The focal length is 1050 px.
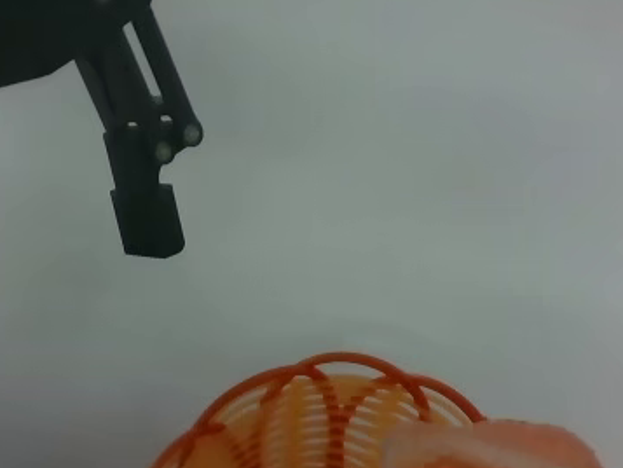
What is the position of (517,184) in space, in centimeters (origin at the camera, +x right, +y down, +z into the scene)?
(8.4, -2.0, 44.2)

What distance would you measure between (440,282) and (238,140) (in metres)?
0.095

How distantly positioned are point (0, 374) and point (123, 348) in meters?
0.041

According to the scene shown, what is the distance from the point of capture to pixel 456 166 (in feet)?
1.434

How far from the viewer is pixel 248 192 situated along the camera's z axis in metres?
0.399

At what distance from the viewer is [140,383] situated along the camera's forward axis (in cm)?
34.1

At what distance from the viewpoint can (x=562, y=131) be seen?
466 mm

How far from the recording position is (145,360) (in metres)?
0.346

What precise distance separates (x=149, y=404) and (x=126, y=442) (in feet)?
0.051

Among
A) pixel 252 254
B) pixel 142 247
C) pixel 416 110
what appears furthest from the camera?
pixel 416 110

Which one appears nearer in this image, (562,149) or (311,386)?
(311,386)

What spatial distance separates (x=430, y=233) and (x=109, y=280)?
0.128 m

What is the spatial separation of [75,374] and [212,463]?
0.061 meters

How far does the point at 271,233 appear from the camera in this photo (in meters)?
0.392

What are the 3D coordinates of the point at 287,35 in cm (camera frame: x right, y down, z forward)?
(-1.1, -8.4, 45.3)

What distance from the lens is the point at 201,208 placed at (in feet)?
1.275

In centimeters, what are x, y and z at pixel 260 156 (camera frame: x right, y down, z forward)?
(-2.0, -3.0, 41.1)

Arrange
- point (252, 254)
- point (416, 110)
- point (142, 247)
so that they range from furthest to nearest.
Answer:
point (416, 110) → point (252, 254) → point (142, 247)

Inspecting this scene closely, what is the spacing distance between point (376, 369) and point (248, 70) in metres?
0.144

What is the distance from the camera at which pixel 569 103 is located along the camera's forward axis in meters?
0.478

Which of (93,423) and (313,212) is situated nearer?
(93,423)

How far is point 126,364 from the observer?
0.343 meters
